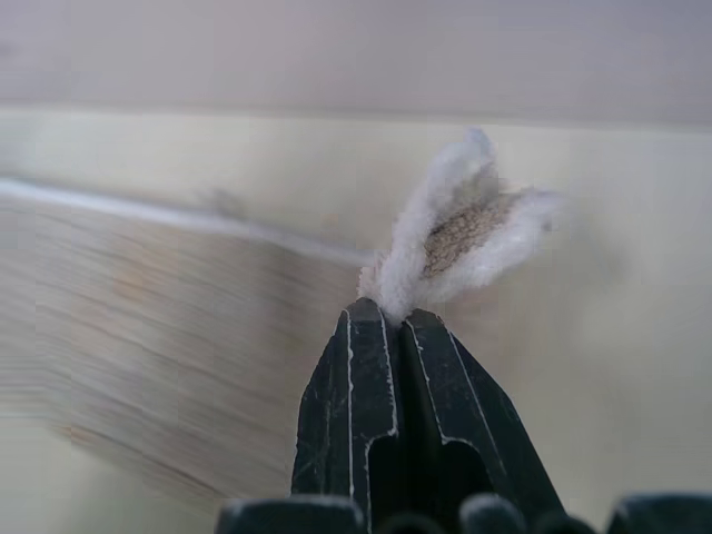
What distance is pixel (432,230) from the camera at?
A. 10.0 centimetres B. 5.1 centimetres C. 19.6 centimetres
A. 10.0 centimetres
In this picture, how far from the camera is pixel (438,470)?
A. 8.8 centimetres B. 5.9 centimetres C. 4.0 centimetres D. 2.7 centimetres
B. 5.9 centimetres
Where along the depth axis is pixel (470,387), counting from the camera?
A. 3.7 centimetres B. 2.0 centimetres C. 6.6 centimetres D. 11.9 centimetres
C. 6.6 centimetres
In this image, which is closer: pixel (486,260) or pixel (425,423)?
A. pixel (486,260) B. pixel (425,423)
B. pixel (425,423)
